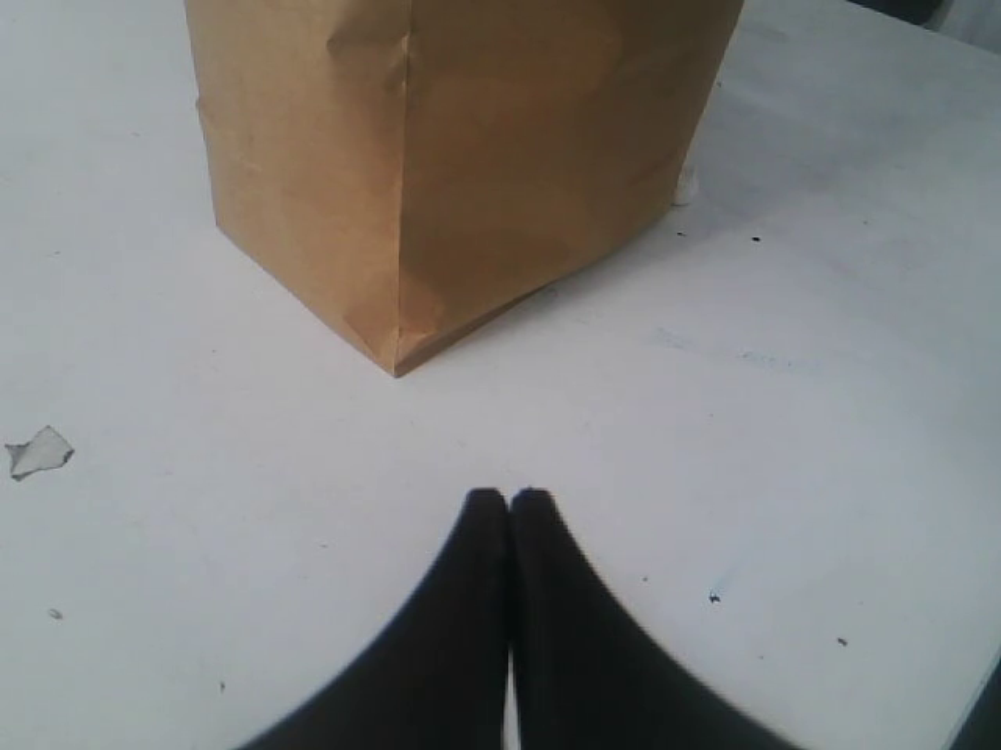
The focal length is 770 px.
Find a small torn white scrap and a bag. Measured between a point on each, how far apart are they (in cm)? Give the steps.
Small torn white scrap: at (47, 453), depth ≈ 26.6 cm
Bag: at (423, 160), depth ≈ 25.4 cm
Gap in the image plane ≈ 16.2 cm
Depth gap = 26.6 - 25.4 = 1.2 cm
Distance = sqrt(gap in the image plane^2 + depth gap^2) = sqrt(16.2^2 + 1.2^2) = 16.2 cm
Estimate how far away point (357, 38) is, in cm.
22.3
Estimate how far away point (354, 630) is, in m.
0.234
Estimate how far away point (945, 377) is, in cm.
36.9
